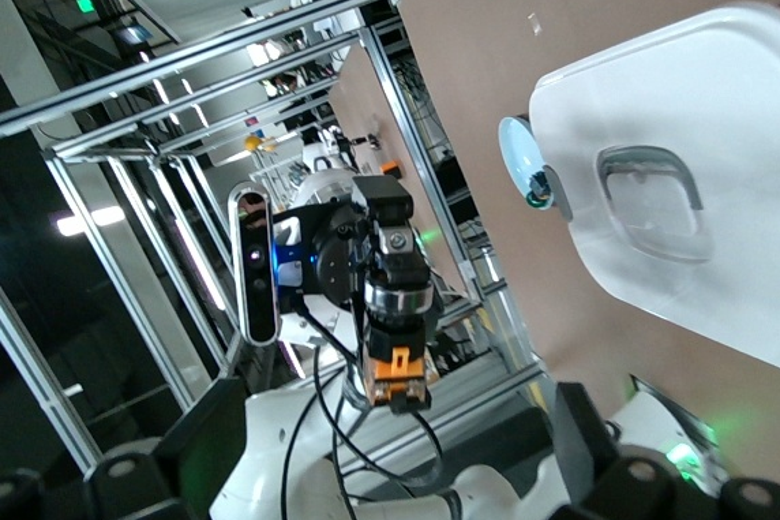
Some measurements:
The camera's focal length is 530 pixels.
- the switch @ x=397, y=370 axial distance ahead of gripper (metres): 0.13
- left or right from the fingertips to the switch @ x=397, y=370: left
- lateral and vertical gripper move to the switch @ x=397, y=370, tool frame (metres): left by 0.01, down by 0.05
